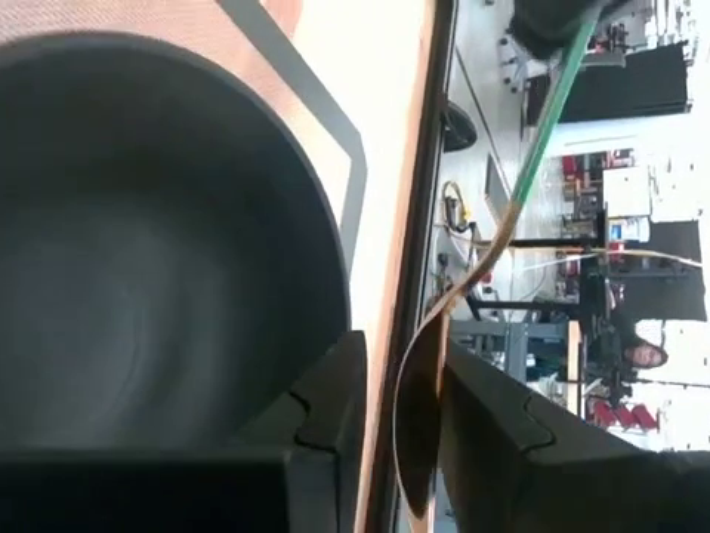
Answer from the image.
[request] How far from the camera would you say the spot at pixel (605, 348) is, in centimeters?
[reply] ~310.8 cm
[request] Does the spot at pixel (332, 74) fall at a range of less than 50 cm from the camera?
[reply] Yes
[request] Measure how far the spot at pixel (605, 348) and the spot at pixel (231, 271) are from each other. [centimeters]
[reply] ~342.1 cm
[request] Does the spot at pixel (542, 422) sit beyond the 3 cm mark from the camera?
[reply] Yes
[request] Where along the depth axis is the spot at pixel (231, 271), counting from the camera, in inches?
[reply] ~6.7 in
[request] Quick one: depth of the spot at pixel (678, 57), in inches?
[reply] ~186.3 in
